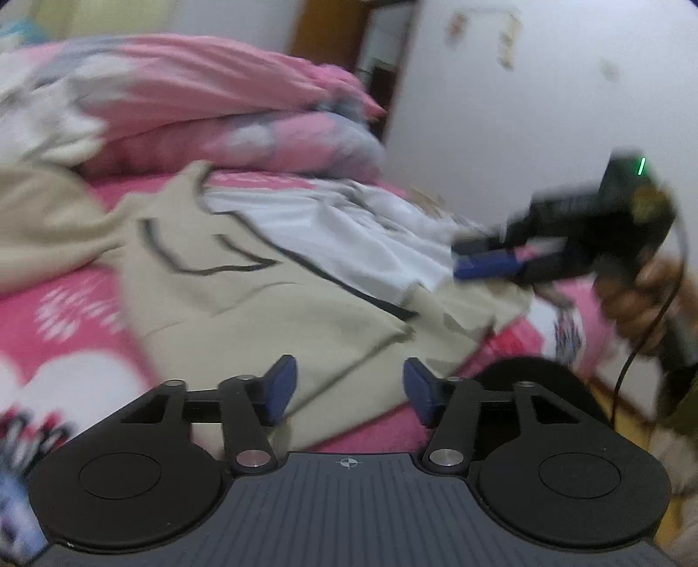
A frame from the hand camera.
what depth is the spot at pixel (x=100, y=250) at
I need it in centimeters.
24.4 cm
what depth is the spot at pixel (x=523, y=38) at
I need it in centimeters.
119.0 cm
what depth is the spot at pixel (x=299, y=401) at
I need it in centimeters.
17.3 cm
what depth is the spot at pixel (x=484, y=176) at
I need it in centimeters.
157.7 cm
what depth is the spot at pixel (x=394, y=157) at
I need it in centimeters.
212.8 cm
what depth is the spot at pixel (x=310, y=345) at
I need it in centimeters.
21.2 cm
